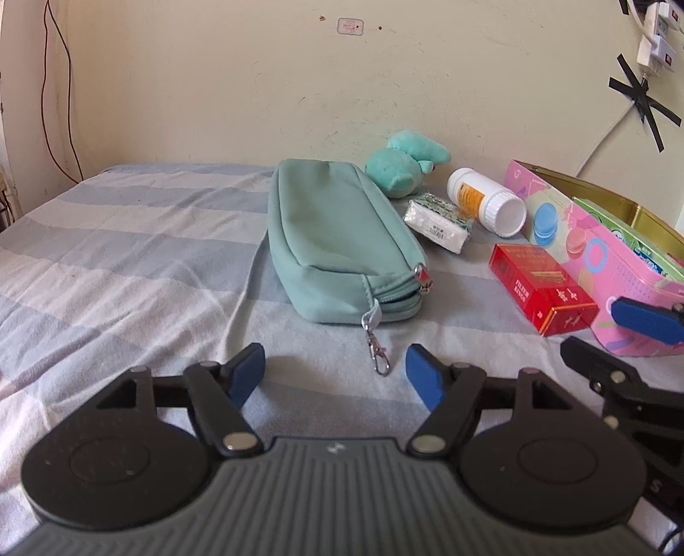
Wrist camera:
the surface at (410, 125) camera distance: 401 millimetres
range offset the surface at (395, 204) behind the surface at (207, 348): 183 millimetres
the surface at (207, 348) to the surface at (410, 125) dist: 387 millimetres
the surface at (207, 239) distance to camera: 258 millimetres
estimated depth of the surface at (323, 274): 169 millimetres
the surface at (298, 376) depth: 154 millimetres
